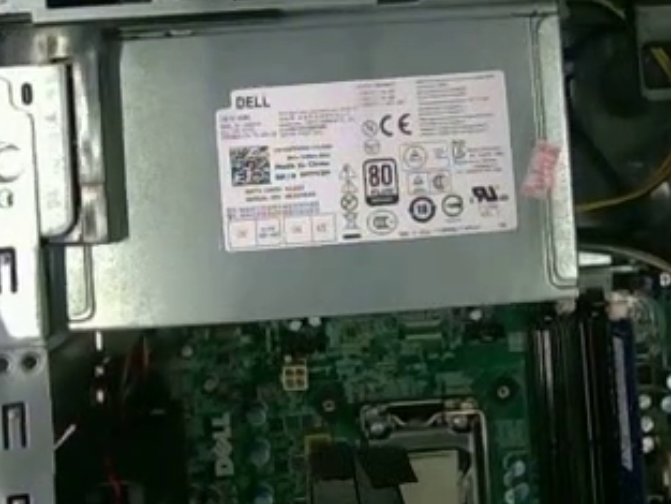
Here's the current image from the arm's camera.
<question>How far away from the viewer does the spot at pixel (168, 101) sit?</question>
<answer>21.9 centimeters</answer>
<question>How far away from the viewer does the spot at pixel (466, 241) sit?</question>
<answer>22.8 centimeters</answer>
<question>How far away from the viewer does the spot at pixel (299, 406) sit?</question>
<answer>37.2 centimeters</answer>
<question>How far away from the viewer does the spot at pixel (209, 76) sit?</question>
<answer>21.9 centimeters</answer>
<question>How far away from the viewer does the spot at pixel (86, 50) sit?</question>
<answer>21.1 centimeters</answer>
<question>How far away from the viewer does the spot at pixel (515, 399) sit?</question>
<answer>37.9 centimeters</answer>
